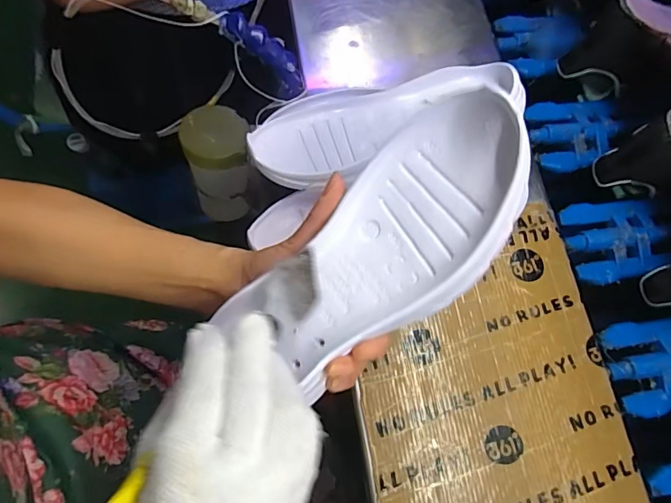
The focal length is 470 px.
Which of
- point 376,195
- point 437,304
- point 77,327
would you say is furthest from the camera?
point 77,327

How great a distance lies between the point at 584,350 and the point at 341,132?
31.1 cm

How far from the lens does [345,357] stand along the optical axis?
0.930 feet

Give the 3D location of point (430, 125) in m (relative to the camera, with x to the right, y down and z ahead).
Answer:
(0.058, -0.075, 0.281)

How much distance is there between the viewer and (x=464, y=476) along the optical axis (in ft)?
1.26

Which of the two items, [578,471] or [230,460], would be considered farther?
[578,471]

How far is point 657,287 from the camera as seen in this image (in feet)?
1.47

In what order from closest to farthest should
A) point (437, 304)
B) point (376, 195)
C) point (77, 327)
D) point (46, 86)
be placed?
1. point (437, 304)
2. point (376, 195)
3. point (77, 327)
4. point (46, 86)

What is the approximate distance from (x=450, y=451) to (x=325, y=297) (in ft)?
0.65

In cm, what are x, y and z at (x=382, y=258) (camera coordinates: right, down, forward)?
(3.0, 0.5, 29.5)

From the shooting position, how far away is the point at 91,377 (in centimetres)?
40.2

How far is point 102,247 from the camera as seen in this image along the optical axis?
13.82 inches

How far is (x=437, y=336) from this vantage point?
42.6cm

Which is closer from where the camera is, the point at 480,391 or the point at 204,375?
the point at 204,375

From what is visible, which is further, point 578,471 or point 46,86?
point 46,86

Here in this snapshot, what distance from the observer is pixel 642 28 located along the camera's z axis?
490mm

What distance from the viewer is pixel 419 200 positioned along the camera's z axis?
0.960ft

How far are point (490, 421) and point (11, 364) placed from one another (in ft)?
1.30

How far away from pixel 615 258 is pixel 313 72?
0.42m

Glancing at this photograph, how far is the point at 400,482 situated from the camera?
381 mm

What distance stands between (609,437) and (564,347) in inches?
3.36

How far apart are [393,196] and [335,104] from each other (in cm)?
21.2

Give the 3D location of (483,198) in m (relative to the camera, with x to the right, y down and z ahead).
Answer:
(0.087, -0.030, 0.268)
